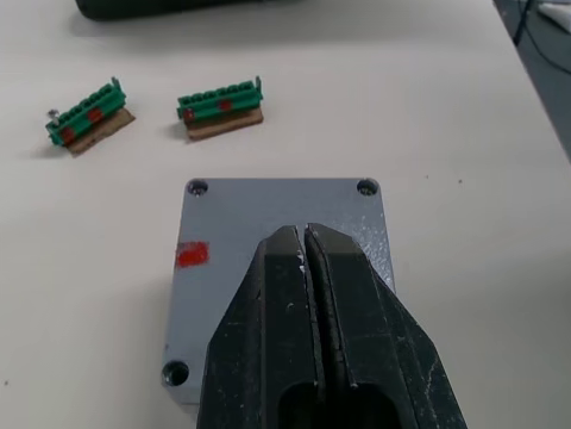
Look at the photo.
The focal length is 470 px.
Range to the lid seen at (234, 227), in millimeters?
That's 152 millimeters.
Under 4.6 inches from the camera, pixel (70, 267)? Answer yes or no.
No
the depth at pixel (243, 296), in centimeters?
Looks like 7.0 centimeters.
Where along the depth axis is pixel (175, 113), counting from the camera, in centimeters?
Estimated at 25.6 centimeters.
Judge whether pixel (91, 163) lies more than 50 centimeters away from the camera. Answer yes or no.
No
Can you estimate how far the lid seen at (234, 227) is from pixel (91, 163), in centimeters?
About 12.3 centimeters, straight-line.
